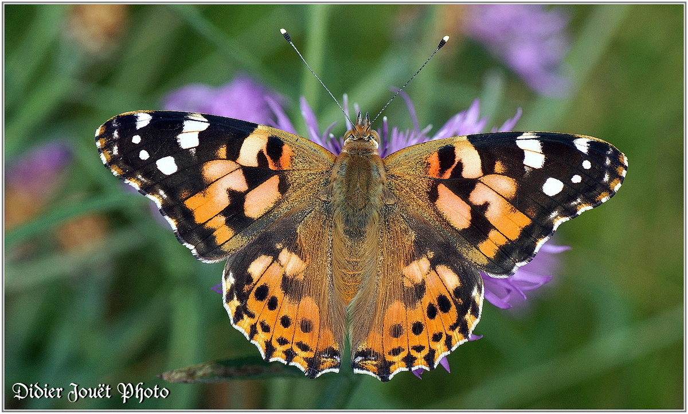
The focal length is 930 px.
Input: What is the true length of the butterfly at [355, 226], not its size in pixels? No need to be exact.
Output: 5 centimetres
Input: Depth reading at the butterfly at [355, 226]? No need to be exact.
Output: 10 centimetres
